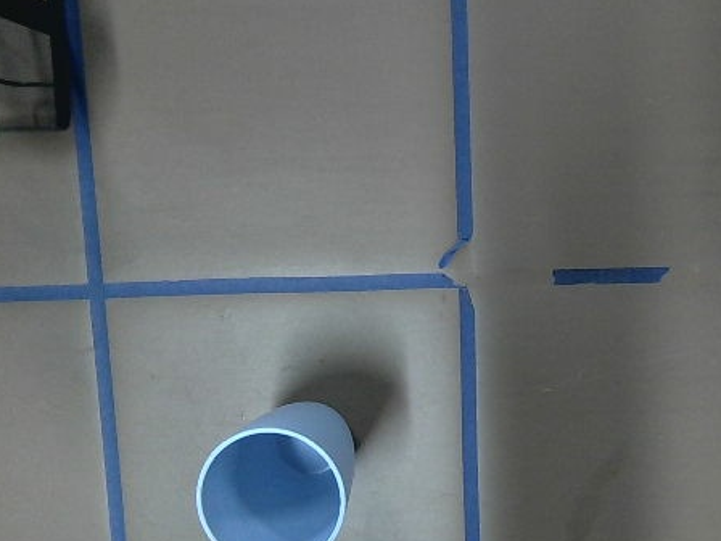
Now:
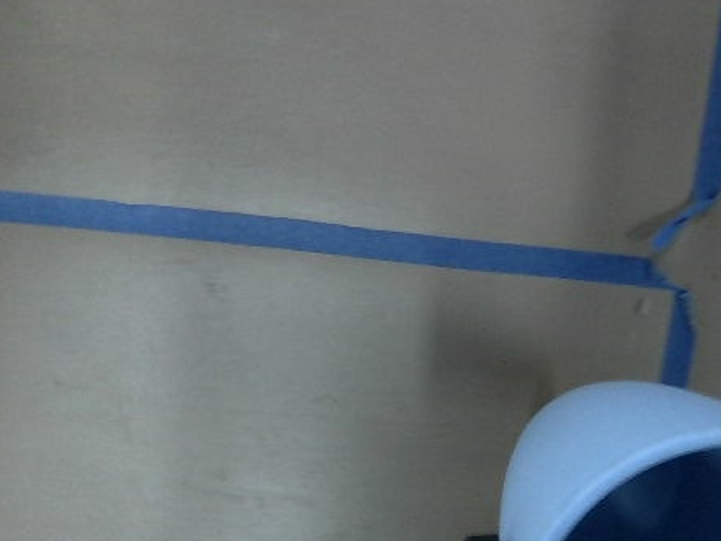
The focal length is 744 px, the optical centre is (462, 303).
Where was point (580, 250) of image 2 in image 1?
[405, 273]
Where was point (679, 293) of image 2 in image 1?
[462, 289]
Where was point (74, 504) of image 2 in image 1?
[167, 439]
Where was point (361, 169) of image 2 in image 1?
[288, 248]
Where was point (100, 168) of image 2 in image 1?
[160, 265]
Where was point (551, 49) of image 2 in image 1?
[373, 175]
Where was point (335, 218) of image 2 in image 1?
[279, 274]
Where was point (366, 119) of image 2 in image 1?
[286, 223]
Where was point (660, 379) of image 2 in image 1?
[460, 334]
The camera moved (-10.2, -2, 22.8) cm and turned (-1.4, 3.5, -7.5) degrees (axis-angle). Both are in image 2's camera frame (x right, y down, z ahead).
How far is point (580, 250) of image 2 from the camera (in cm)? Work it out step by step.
Same point in image 1: (405, 273)
Lens distortion: small
With the camera's turn undone = (405, 273) rotated by (1.4, -3.5, 7.5) degrees = (365, 244)
Shift in x = 365 − 580 = -215 px
Pixels from centre = 365 − 462 = -97 px
Depth = (focal length × move right − pixels from centre × move ahead) ÷ shift = (744 × (-10.2) − (-97) × 22.8) ÷ (-215) = (-7588.8 − (-2211.6)) ÷ (-215) = -5377.2 ÷ (-215) = 25.0 cm
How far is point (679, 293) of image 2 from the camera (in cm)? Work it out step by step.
Same point in image 1: (462, 289)
Lens distortion: small
With the camera's turn undone = (462, 289) rotated by (1.4, -3.5, 7.5) degrees = (420, 268)
Shift in x = 420 − 679 = -259 px
Pixels from centre = 420 − 462 = -42 px
Depth = (focal length × move right − pixels from centre × move ahead) ÷ shift = (744 × (-10.2) − (-42) × 22.8) ÷ (-259) = (-7588.8 − (-957.6)) ÷ (-259) = -6631.2 ÷ (-259) = 25.6 cm
